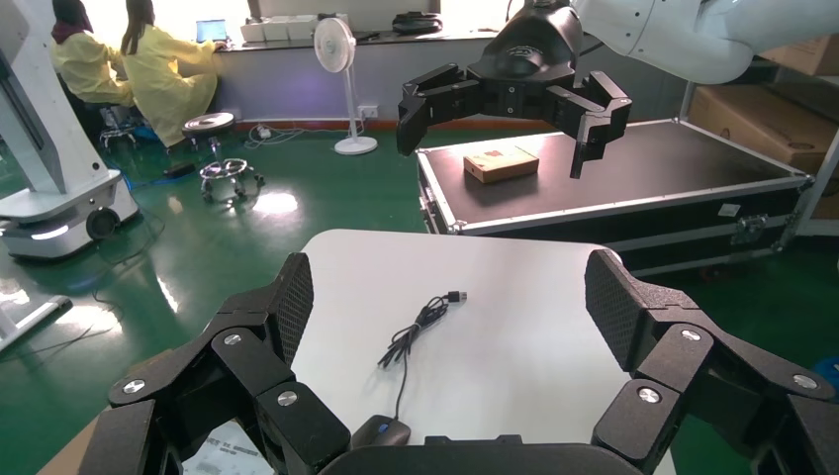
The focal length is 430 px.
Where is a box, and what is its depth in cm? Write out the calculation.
Pixel: (497, 163)
Opposite edges: (464, 167), (538, 163)
Apparent size = √((538 - 464)² + (167 - 163)²) = 74 px
Actual size ≈ 26.9 cm
Distance = focal length × actual size / apparent size = 430 × 26.9 / 74 = 156.3 cm
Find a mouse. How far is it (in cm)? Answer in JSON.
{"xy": [383, 430], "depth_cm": 47.7}
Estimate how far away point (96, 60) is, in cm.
320.0
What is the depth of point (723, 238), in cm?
152.4
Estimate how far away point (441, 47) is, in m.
3.251
